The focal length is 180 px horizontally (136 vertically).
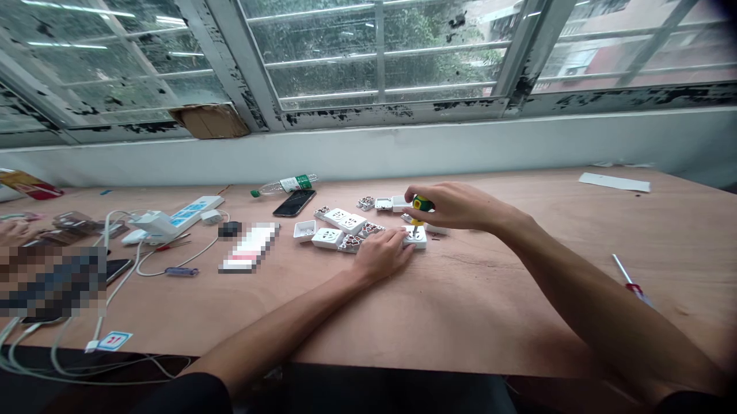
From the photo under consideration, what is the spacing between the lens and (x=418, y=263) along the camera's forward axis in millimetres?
343

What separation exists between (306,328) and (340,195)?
0.443 metres

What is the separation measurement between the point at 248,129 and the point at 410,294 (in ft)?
2.687

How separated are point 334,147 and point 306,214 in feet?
1.075

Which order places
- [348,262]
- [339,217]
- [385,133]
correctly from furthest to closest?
[385,133] → [339,217] → [348,262]

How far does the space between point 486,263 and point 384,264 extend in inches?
7.53

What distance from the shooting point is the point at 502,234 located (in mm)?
201

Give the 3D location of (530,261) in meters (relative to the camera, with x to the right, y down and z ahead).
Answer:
(0.177, 0.078, 0.197)

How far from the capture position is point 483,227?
8.24 inches

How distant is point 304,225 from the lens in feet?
1.466

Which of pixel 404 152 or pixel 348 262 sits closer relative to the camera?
pixel 348 262

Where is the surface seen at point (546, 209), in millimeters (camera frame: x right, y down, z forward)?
(438, 4, 444)

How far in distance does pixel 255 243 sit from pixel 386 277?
1.049ft

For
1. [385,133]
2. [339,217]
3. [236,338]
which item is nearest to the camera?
[236,338]

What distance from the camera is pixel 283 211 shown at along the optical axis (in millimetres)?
537

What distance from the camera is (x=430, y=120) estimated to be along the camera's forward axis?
591mm

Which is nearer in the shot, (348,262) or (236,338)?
(236,338)

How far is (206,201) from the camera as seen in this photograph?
0.593m

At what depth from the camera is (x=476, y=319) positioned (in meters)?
0.257

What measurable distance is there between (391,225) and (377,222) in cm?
4.2

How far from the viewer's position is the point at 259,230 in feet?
1.489

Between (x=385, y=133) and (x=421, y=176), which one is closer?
(x=385, y=133)

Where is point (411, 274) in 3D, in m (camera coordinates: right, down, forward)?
(0.079, 0.160, 0.325)
